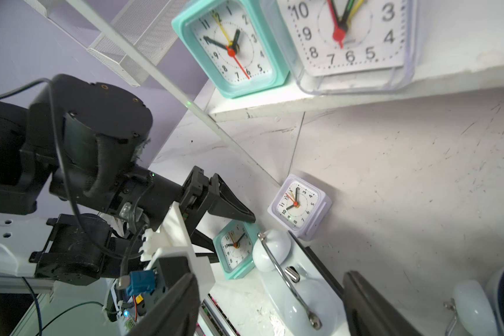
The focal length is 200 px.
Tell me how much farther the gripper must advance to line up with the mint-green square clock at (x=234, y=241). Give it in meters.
0.142 m
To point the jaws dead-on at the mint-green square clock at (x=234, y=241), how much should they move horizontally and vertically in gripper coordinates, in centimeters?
5.0 cm left, 11.7 cm down
